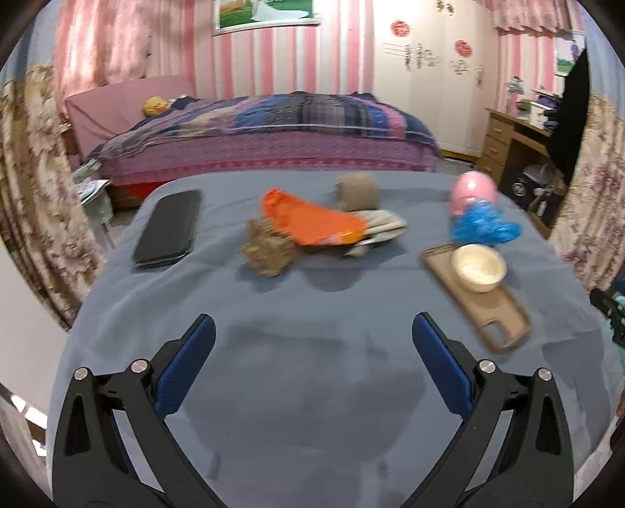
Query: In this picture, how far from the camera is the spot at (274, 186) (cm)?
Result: I'd estimate 36.8 centimetres.
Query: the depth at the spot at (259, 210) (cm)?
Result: Its depth is about 31.8 centimetres.
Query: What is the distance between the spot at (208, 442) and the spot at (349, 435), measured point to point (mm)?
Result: ~94 millimetres
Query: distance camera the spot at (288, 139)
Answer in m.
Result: 1.061 metres, roughly.
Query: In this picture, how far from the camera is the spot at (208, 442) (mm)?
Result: I'd say 111 millimetres.
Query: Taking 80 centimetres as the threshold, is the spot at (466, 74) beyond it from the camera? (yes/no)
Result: yes
